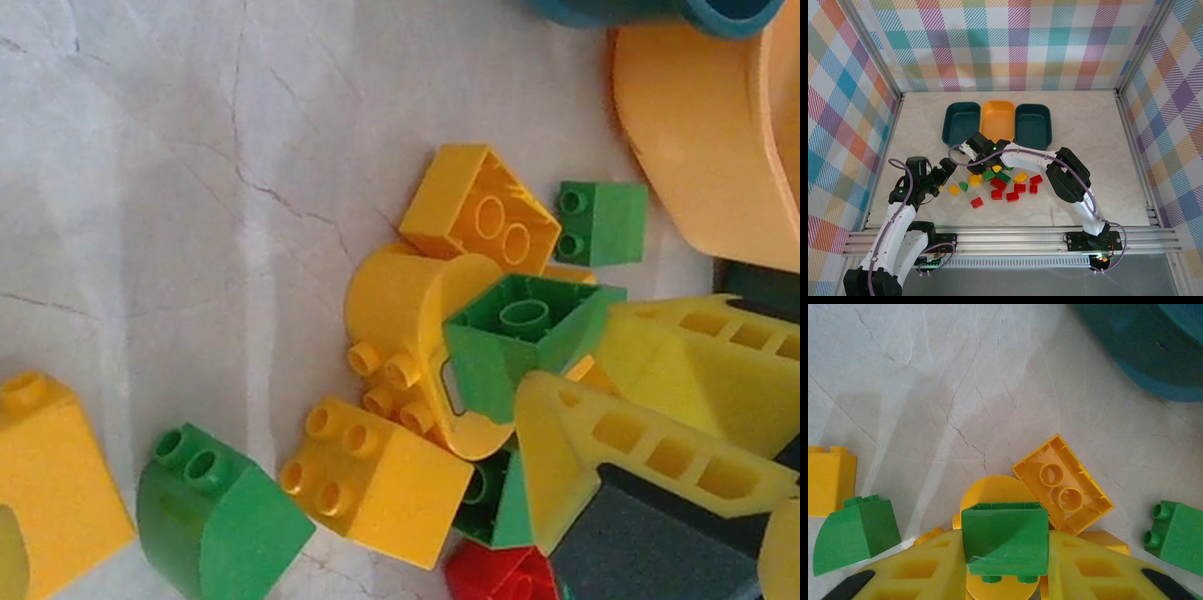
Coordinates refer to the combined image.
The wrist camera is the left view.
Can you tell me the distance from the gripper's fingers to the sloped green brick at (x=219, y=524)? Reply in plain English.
About 7.8 centimetres.

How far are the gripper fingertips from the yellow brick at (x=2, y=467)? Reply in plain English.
It's 8.9 centimetres.

